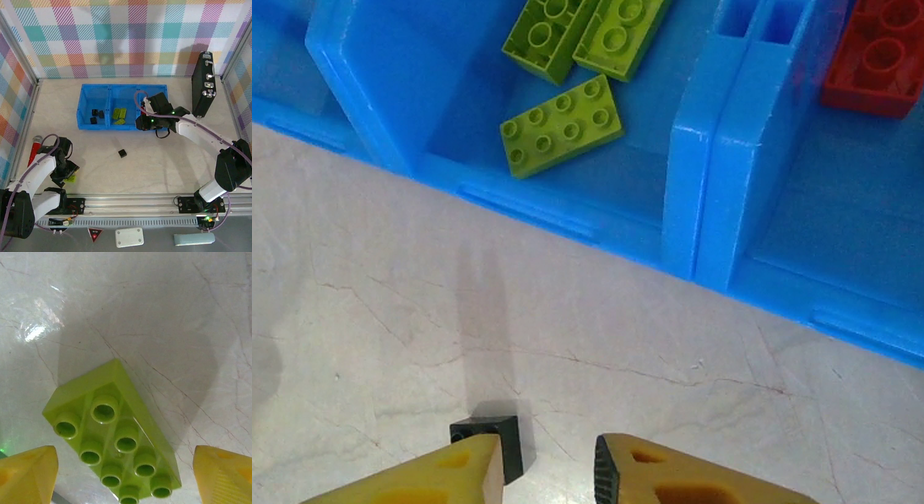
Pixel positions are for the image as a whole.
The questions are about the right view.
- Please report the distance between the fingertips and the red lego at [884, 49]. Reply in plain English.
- Straight-line range from the fingertips to the red lego at [884, 49]: 8.0 inches.
